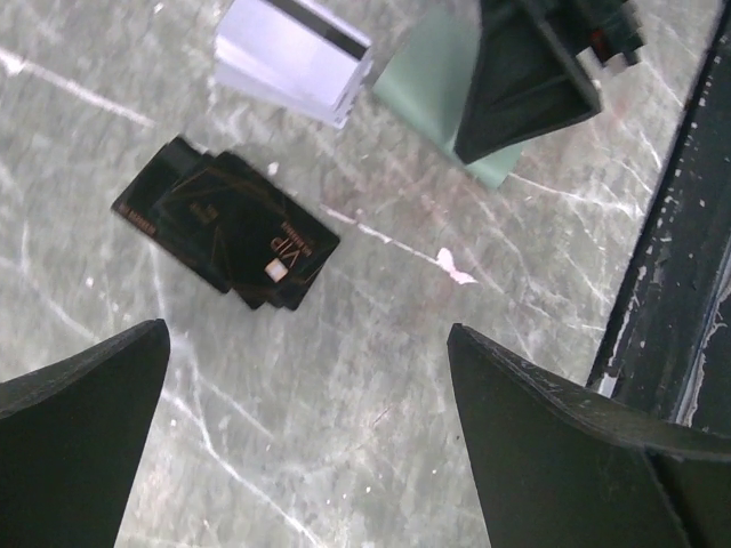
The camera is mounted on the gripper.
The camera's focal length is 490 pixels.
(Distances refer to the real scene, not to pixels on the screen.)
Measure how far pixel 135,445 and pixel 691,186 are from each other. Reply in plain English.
The distance from pixel 135,445 to pixel 691,186 is 41.6 cm.
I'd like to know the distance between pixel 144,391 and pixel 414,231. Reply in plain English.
The distance of pixel 144,391 from pixel 414,231 is about 22.7 cm.
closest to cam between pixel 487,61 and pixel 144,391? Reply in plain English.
Of pixel 487,61 and pixel 144,391, the one in front from the camera's view is pixel 144,391.
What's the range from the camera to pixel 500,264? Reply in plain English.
Measured from the camera, pixel 500,264 is 34.2 cm away.
